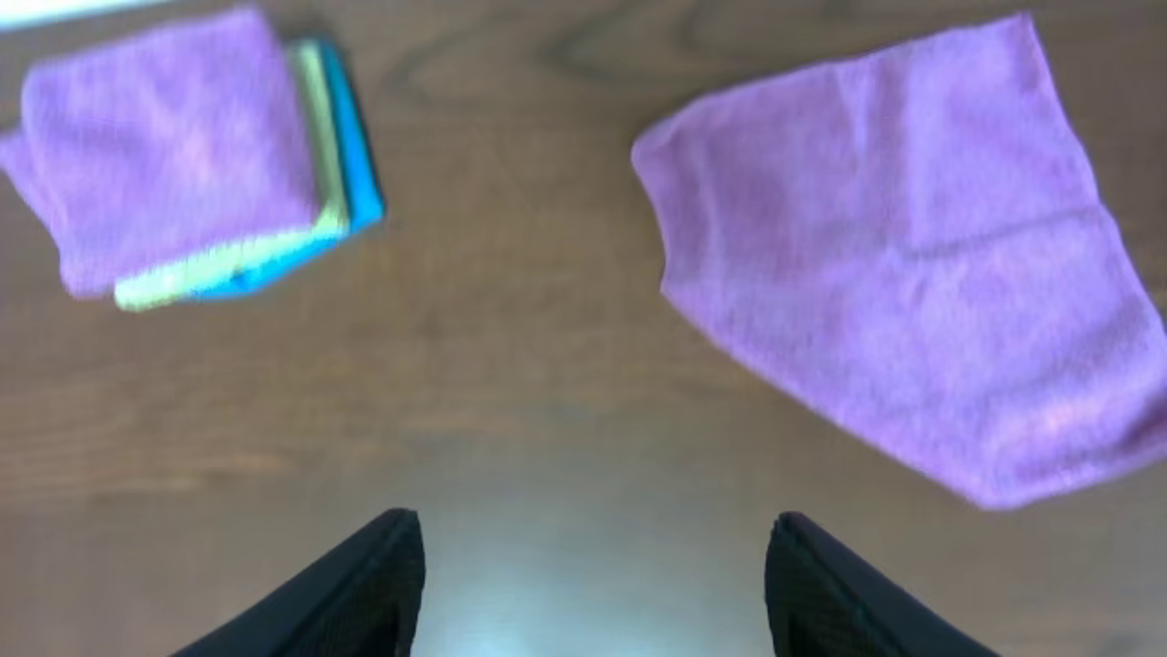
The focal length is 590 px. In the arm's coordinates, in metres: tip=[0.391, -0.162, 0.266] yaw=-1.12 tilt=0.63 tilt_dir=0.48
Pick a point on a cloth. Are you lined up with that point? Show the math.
Cloth: pixel (898, 263)
Going straight down, the gripper lands at: (593, 461)
Error right in the picture ≈ 0.190 m
Error up in the picture ≈ 0.124 m
Picture right, in the arm's axes = (cos(yaw), sin(yaw)) = (cos(-1.12), sin(-1.12)) = (0.436, -0.900)
Picture up, in the arm's axes = (-sin(yaw), cos(yaw)) = (0.900, 0.436)
Move = error right · picture right + error up · picture up = 0.190 · (0.436, -0.900) + 0.124 · (0.900, 0.436) = (0.194, -0.117) m
Target = tip + move = (0.391, -0.162) + (0.194, -0.117) = (0.585, -0.279) m
Distance to move = √(0.194² + (-0.117)²) = 0.227 m
Lined up (within 0.02 m)? 0.227 ≥ 0.02, so no
